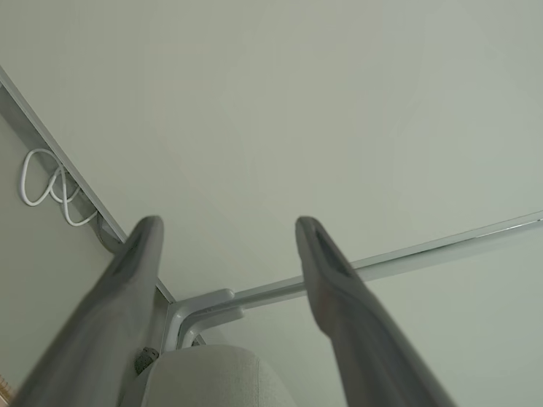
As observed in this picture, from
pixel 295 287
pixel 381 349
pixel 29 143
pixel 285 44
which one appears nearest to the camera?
pixel 381 349

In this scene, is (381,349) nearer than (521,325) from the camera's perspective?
Yes

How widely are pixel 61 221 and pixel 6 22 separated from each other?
0.41 meters

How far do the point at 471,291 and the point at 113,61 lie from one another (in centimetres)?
101.1

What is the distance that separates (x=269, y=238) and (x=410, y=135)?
382 millimetres

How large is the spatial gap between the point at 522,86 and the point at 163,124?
2.235ft

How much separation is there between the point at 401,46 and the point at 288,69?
0.20 m

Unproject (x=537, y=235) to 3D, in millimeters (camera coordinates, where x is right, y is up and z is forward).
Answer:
(623, -75, 872)

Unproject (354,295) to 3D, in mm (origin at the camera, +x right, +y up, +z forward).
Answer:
(18, -20, 79)

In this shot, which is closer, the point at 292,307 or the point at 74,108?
the point at 74,108

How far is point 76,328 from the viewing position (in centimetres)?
6.6

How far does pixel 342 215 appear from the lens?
2.739 ft

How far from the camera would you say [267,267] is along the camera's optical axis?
0.92 meters

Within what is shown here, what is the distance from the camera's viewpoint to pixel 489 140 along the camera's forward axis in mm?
742

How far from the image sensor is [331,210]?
2.713 ft

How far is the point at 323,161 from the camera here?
758 millimetres

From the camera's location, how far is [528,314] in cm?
102.8

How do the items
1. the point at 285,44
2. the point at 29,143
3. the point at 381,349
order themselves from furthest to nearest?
1. the point at 29,143
2. the point at 285,44
3. the point at 381,349

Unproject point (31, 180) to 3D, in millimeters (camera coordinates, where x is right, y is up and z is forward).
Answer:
(-509, 48, 717)

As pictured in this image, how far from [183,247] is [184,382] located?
31.6cm

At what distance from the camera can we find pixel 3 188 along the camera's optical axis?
2.104ft

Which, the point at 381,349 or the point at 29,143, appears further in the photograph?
the point at 29,143

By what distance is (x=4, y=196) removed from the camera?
2.098ft
